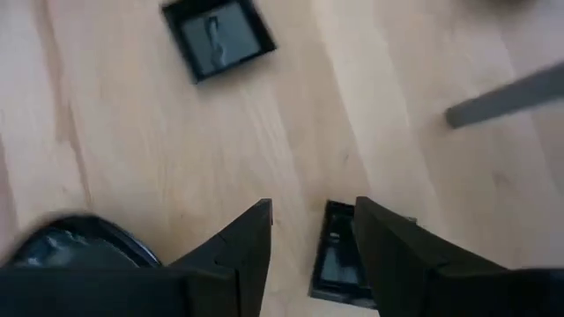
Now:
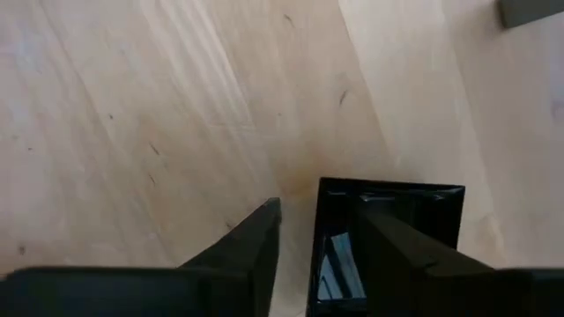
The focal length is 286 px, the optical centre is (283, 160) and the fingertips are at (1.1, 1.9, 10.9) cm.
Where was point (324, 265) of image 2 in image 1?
[329, 253]
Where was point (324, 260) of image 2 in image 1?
[328, 250]
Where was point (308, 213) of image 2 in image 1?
[319, 222]
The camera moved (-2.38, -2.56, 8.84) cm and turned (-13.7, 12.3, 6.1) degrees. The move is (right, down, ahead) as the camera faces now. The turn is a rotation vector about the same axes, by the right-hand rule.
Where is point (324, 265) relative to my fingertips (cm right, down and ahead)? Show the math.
Same point in image 1: (329, 253)
Lens distortion: small
Without the rotation = (329, 253) rotated by (13.7, -12.3, -6.1) degrees = (272, 179)
Parallax in y = 179 − 265 = -86 px
Pixels from centre = 179 − 160 = 19 px
Depth = (focal length × move down − pixels from centre × move ahead) / parallax = (286 × (-2.56) − 19 × 8.84) / (-86) = (-732.16 − 167.96) / (-86) = -900.12 / (-86) = 10.5 cm
Right of the camera = (x − centre x) × depth / focal length = (324 − 283) × 10.5 / 286 = 1.5 cm
Down from the camera = (y − centre y) × depth / focal length = (265 − 160) × 10.5 / 286 = 3.9 cm
Offset = (right, down, depth) − fingertips = (1.5, 3.9, 10.5) − (1.1, 1.9, 10.9) = (0.4, 2.0, -0.4) cm
If I closed now, would that point be between the fingertips? maybe
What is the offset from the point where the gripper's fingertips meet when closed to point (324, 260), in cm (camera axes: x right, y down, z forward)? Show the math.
Same point in image 1: (328, 250)
Lens distortion: small
Without the rotation = (328, 250) rotated by (13.7, -12.3, -6.1) degrees = (271, 176)
Parallax in y = 176 − 260 = -84 px
Pixels from centre = 176 − 160 = 16 px
Depth = (focal length × move down − pixels from centre × move ahead) / parallax = (286 × (-2.56) − 16 × 8.84) / (-84) = (-732.16 − 141.44) / (-84) = -873.6 / (-84) = 10.4 cm
Right of the camera = (x − centre x) × depth / focal length = (324 − 283) × 10.4 / 286 = 1.5 cm
Down from the camera = (y − centre y) × depth / focal length = (260 − 160) × 10.4 / 286 = 3.6 cm
Offset = (right, down, depth) − fingertips = (1.5, 3.6, 10.4) − (1.1, 1.9, 10.9) = (0.4, 1.7, -0.5) cm
If I closed now, would that point be between the fingertips? maybe
